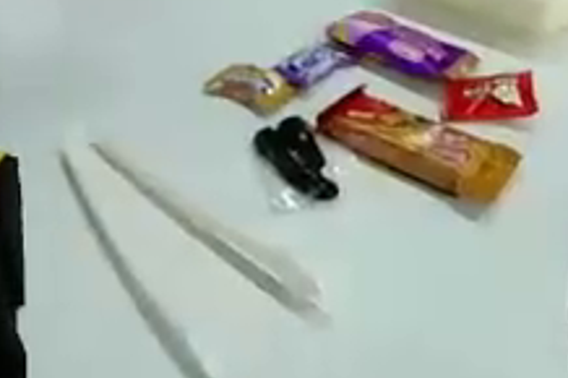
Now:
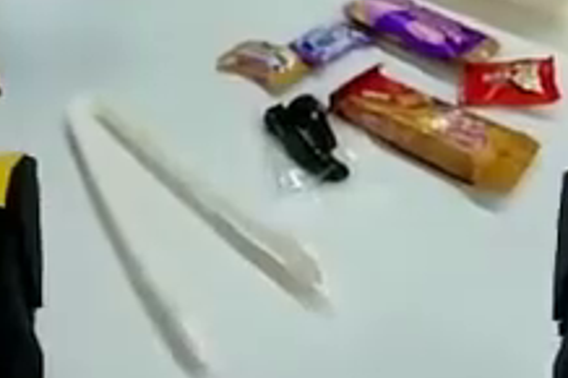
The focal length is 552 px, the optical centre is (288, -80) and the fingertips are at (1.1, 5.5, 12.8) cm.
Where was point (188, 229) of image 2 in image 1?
[186, 250]
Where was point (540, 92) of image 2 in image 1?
[519, 105]
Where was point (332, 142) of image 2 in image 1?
[321, 161]
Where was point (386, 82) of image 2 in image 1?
[371, 101]
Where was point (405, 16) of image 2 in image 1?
[386, 36]
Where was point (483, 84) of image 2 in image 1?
[464, 99]
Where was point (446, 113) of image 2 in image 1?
[429, 129]
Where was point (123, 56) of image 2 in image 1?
[109, 81]
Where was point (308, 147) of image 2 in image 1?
[298, 167]
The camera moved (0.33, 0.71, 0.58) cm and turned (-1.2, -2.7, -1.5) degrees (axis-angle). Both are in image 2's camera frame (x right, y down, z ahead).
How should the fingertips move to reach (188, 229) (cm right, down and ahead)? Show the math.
Same point in image 1: (186, 250)
Lens distortion: too large to triangulate
Depth ~ 16.8 cm
Right of the camera ~ -3.5 cm
Down from the camera ~ 10.7 cm
From the fingertips = (right, down, depth) - fingertips = (-3.5, 10.7, 16.8) - (1.1, 5.5, 12.8) = (-4.6, 5.2, 4.0) cm
Between the fingers? no
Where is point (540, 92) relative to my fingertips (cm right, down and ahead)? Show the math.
Same point in image 1: (519, 105)
Lens distortion: too large to triangulate
Depth ~ 21.3 cm
Right of the camera ~ 10.9 cm
Down from the camera ~ 7.4 cm
From the fingertips = (right, down, depth) - fingertips = (10.9, 7.4, 21.3) - (1.1, 5.5, 12.8) = (9.8, 1.9, 8.5) cm
Between the fingers? no
